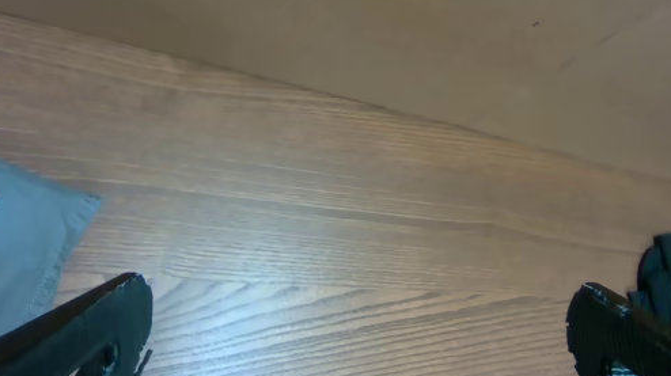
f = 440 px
* **the grey garment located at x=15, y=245 left or right of hand:** left
* **the grey garment ahead of fingertips along the tool axis (centimeters):** 18.5
